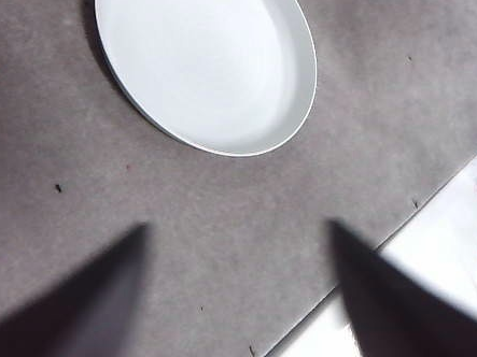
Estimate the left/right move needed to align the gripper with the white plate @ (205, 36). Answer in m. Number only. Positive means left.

0.027

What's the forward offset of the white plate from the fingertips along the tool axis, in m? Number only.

0.258

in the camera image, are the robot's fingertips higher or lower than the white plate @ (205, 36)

lower

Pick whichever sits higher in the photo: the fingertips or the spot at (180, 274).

the fingertips

